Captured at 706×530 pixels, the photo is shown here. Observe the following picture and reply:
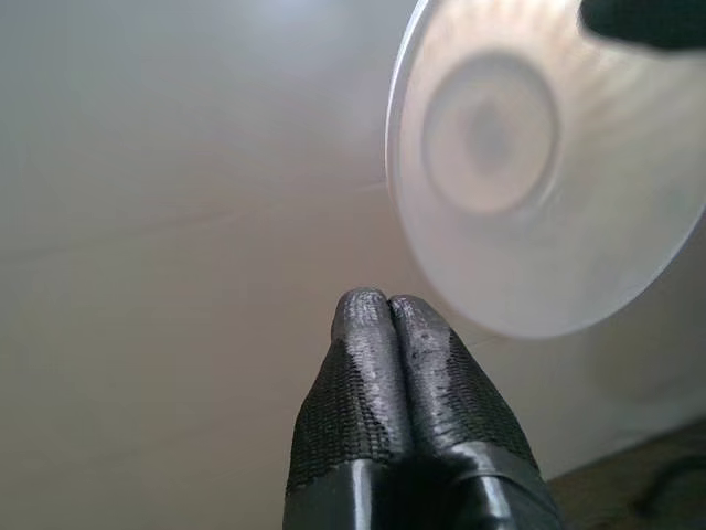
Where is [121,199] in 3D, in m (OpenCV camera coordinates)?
(-0.166, -0.046, 0.319)

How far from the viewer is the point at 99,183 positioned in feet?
1.01

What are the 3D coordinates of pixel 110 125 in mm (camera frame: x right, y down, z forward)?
(-158, -90, 290)

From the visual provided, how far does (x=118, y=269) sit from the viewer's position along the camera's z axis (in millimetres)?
347

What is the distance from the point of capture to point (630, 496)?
0.82 metres

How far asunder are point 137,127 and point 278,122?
9.6 centimetres

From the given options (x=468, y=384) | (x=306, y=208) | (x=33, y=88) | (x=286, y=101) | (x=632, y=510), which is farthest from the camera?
(x=632, y=510)

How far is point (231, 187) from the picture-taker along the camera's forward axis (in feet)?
1.13

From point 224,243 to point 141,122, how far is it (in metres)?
0.11

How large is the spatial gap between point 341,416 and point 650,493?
101.6 centimetres

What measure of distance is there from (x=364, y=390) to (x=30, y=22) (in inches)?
11.78

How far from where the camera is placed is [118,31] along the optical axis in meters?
0.27

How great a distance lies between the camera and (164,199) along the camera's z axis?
0.33 meters

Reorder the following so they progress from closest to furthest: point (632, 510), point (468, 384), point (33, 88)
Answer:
1. point (468, 384)
2. point (33, 88)
3. point (632, 510)

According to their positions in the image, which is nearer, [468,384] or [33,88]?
[468,384]

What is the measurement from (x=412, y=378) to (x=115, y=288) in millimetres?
349

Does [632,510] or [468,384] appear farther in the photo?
[632,510]

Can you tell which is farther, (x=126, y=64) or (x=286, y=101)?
(x=286, y=101)

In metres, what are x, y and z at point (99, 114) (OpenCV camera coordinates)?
(-0.162, -0.095, 0.284)

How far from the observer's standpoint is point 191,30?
0.28m

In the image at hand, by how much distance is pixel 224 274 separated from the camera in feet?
1.26

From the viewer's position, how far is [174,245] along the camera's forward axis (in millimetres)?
354

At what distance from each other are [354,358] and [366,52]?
30.1cm
